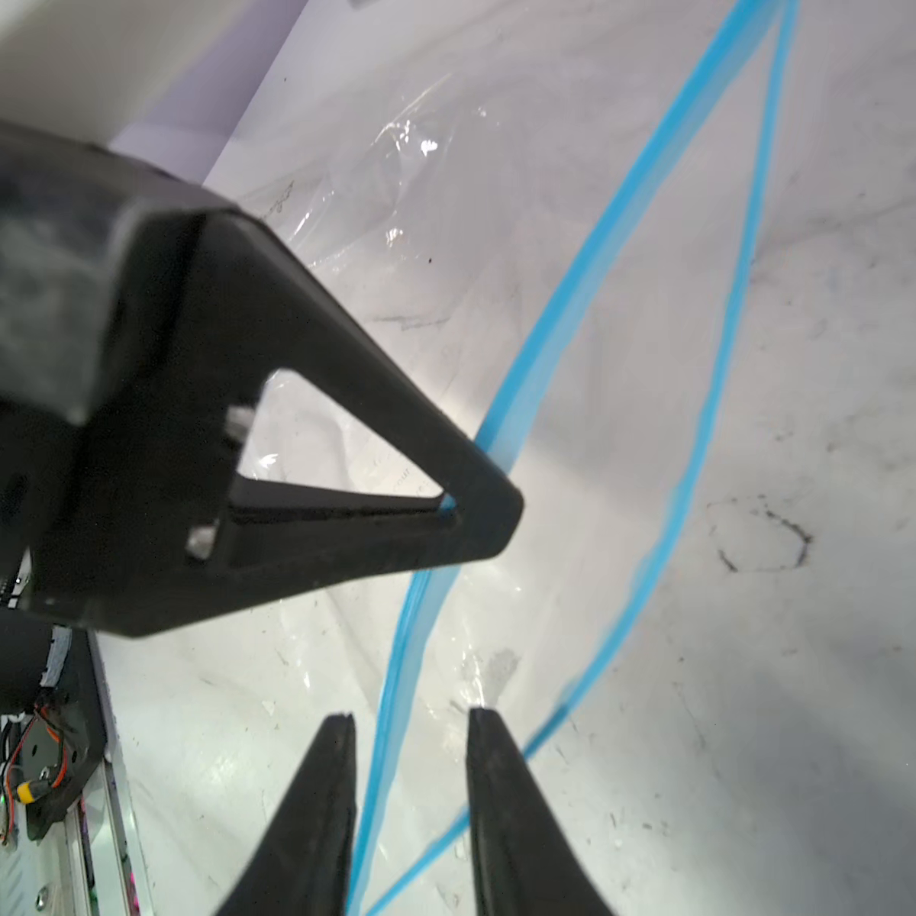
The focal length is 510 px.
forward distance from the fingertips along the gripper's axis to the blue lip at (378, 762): 50mm
